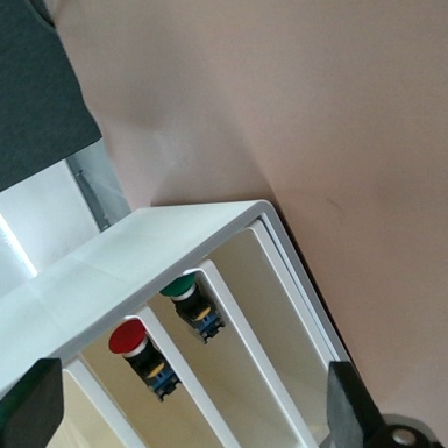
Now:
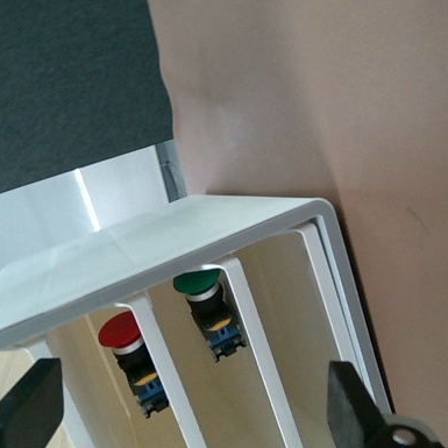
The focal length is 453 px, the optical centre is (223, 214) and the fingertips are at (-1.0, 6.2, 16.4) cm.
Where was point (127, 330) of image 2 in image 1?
[133, 336]
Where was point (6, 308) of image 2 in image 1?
[31, 343]
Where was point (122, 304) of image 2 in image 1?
[131, 316]
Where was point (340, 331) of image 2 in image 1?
[298, 302]
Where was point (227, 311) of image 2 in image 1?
[206, 302]
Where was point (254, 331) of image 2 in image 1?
[235, 313]
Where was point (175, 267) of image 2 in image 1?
[167, 276]
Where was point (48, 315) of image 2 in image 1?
[79, 338]
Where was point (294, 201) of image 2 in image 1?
[242, 205]
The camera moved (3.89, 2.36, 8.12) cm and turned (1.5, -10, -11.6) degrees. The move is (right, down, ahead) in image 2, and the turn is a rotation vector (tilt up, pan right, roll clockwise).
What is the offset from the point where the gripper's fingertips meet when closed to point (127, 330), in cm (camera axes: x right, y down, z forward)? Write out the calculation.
In image 1: (133, 336)
Lens distortion: small
Without the rotation = (133, 336) rotated by (-1.5, 10, 11.6) degrees = (189, 333)
Parallax in x = 189 - 127 = 62 px
Pixels from centre = 189 - 223 = -34 px
Depth = (focal length * move right - pixels from centre * move ahead) / parallax = (453 * 3.89 - (-34) * 8.12) / 62 = (1762.17 - (-276.08)) / 62 = 2038.25 / 62 = 32.9 cm
Right of the camera = (x - centre x) * depth / focal length = (127 - 223) * 32.9 / 453 = -7.0 cm
Down from the camera = (y - centre y) * depth / focal length = (330 - 214) * 32.9 / 453 = 8.4 cm
Offset = (right, down, depth) - fingertips = (-7.0, 8.4, 32.9) - (-1.0, 6.2, 16.4) = (-6.0, 2.2, 16.5) cm
Between the fingers? no
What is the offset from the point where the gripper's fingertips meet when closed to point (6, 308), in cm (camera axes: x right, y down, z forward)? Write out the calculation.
In image 1: (31, 343)
Lens distortion: small
Without the rotation = (31, 343) rotated by (-1.5, 10, 11.6) degrees = (96, 316)
Parallax in x = 96 - 6 = 90 px
Pixels from centre = 96 - 223 = -127 px
Depth = (focal length * move right - pixels from centre * move ahead) / parallax = (453 * 3.89 - (-127) * 8.12) / 90 = (1762.17 - (-1031.24)) / 90 = 2793.41 / 90 = 31.0 cm
Right of the camera ~ -15.0 cm
Down from the camera ~ 6.5 cm
Offset = (right, down, depth) - fingertips = (-15.0, 6.5, 31.0) - (-1.0, 6.2, 16.4) = (-14.0, 0.3, 14.6) cm
Between the fingers? no
